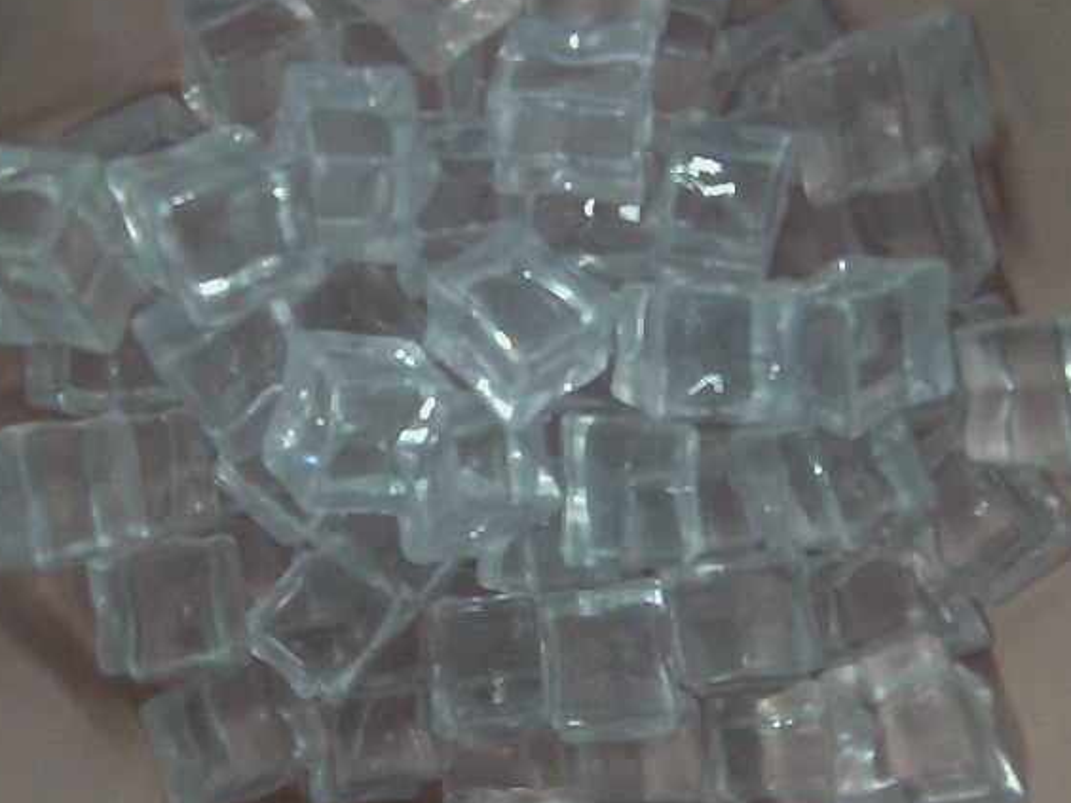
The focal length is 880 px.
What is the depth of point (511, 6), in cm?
14.8
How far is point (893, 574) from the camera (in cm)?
15.6
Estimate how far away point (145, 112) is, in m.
0.15
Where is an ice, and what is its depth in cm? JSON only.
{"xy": [18, 228], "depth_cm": 13.9}
